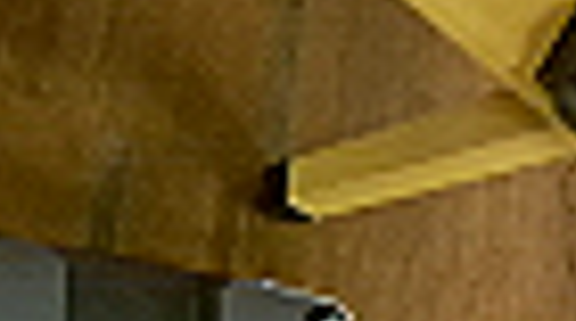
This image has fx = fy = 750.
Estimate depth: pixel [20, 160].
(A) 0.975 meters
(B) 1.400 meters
A
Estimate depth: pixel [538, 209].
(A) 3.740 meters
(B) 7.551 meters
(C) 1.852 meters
C
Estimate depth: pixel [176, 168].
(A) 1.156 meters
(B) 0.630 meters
A
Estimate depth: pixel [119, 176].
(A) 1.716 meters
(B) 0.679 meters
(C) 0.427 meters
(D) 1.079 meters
D
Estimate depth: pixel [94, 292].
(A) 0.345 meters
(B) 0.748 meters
B
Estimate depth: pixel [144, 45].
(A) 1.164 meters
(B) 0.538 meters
A
